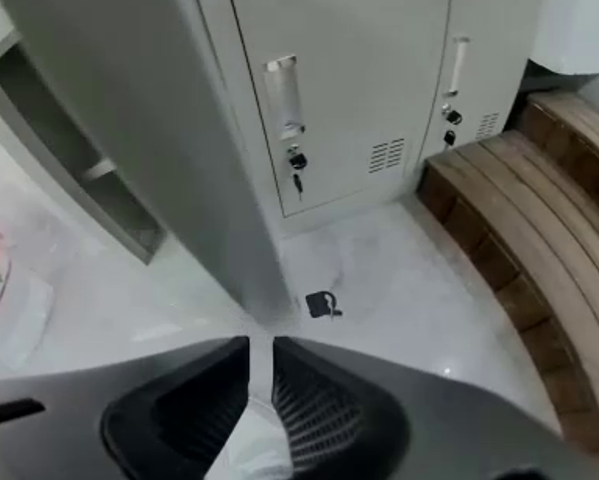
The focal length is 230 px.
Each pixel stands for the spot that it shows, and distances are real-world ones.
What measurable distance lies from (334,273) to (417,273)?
0.520ft

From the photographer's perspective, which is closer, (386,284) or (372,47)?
(372,47)

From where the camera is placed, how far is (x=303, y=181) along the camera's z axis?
0.391 meters

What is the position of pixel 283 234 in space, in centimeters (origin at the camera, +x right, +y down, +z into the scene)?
(-3.4, -1.1, 49.1)

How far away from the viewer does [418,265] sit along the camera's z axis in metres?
0.444

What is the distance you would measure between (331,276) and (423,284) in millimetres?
174

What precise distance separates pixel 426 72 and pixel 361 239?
0.321m

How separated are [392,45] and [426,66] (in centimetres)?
7.5

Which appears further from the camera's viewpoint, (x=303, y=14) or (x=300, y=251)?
(x=300, y=251)

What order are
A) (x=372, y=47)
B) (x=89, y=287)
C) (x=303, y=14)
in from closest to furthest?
1. (x=303, y=14)
2. (x=372, y=47)
3. (x=89, y=287)

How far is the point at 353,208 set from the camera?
1.629ft

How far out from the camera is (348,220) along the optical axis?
512 millimetres

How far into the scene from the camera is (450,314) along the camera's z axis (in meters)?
0.392

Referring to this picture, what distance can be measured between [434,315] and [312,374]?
402mm

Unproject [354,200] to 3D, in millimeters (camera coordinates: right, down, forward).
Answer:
(114, -80, 478)

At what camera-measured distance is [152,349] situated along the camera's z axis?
374 millimetres

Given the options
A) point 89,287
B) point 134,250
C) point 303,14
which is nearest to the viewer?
point 303,14

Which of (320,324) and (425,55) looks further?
(320,324)

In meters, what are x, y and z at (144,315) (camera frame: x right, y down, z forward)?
(-0.314, 0.163, 0.410)

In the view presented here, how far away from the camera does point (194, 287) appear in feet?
1.417

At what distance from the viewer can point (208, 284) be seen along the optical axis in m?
0.433

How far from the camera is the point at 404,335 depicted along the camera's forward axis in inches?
15.19

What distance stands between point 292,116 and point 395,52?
16.7cm
